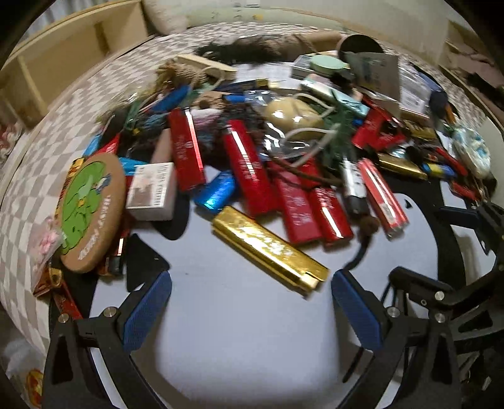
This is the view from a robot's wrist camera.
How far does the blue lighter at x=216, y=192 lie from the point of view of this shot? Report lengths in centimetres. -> 13.3 centimetres.
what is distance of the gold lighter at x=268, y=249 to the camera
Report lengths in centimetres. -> Around 11.3 centimetres.
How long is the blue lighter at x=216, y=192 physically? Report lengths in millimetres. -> I'd say 34 millimetres.
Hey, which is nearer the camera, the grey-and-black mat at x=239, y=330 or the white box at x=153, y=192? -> The grey-and-black mat, it seems.
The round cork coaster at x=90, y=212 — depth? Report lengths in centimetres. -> I'd estimate 10.1 centimetres.
